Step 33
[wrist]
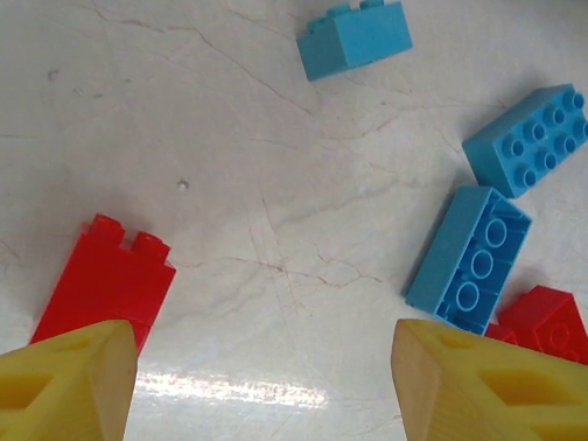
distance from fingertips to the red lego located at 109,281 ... 6.4 cm
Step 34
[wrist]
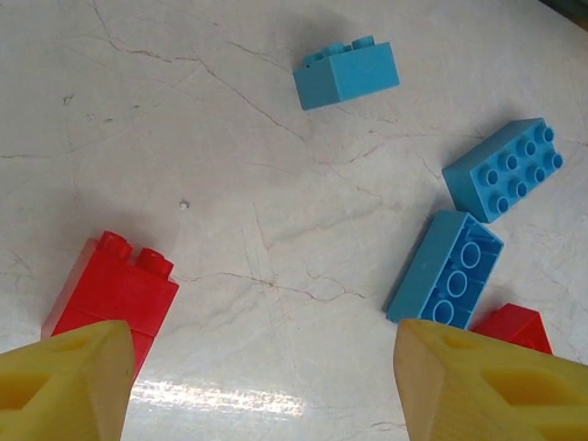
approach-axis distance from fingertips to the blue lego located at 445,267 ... 11.6 cm
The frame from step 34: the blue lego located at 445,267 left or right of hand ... Right
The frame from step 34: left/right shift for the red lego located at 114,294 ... Left: 4.8 cm
